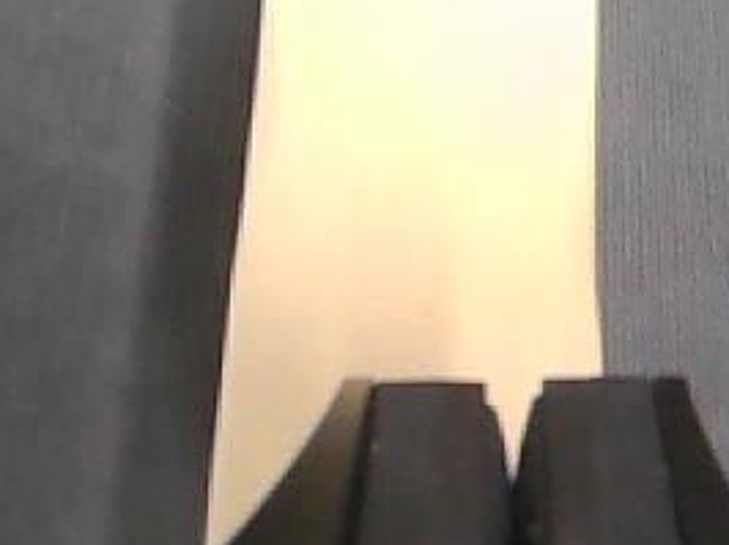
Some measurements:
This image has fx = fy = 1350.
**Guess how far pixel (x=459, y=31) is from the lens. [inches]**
~7.4 in

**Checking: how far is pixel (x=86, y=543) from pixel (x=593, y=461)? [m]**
~0.259 m

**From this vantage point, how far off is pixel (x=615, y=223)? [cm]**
~37.4 cm

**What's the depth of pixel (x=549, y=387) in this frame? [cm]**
~11.1 cm

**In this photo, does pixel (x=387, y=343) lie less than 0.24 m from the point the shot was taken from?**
Yes

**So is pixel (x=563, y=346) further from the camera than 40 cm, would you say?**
No

